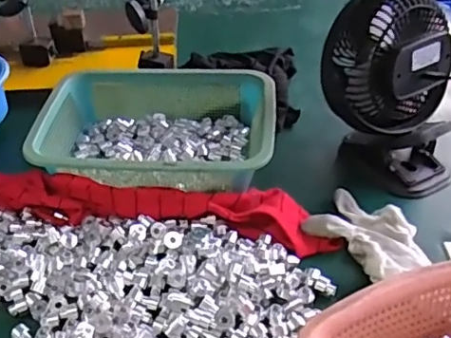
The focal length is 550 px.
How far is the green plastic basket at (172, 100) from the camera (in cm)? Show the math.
Edge pixels: (30, 129), (275, 129)
Physical size ~ 29.4 cm
Size in pixels = 275 - 30 = 245 px
Distance from the camera = focal length * physical size / size in pixels = 550 * 29.4 / 245 = 66.0 cm
